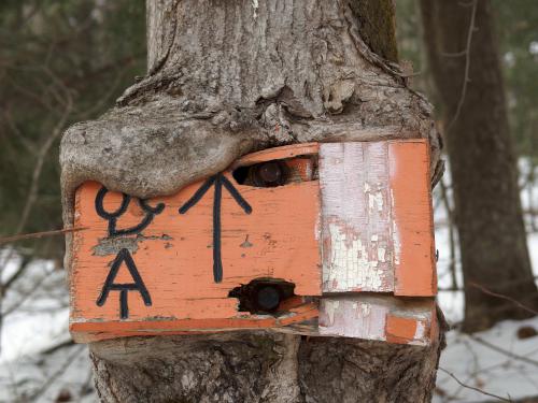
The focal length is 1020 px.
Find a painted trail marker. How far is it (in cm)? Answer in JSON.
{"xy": [267, 249], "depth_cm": 84.9}
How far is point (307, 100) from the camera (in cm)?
89.8
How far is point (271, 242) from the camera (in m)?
0.85
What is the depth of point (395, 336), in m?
0.84
